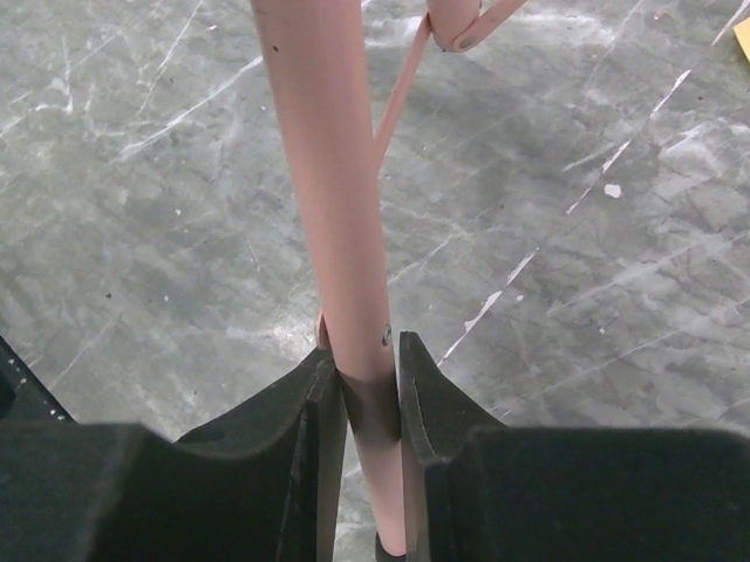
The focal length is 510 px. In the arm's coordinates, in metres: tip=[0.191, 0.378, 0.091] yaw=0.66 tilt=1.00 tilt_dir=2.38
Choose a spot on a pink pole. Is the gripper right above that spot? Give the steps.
Pink pole: pixel (312, 28)
Spot straight below the gripper: (422, 341)
Error right in the image: about 0.019 m, ignoring height (the point only appears left of the landing spot because of the viewpoint)
Error up in the image: about 0.037 m
Image right, in the arm's axes = (cos(yaw), sin(yaw)) = (cos(0.66), sin(0.66)) = (0.790, 0.613)
Image up, in the arm's axes = (-sin(yaw), cos(yaw)) = (-0.613, 0.790)
Move = error right * image right + error up * image up = 0.019 * (0.790, 0.613) + 0.037 * (-0.613, 0.790) = (-0.008, 0.041) m
Target = tip + move = (0.191, 0.378) + (-0.008, 0.041) = (0.183, 0.419) m
Distance to move = sqrt((-0.008)^2 + 0.041^2) = 0.042 m
Lined up (within 0.02 m)? 0.042 >= 0.02, so no
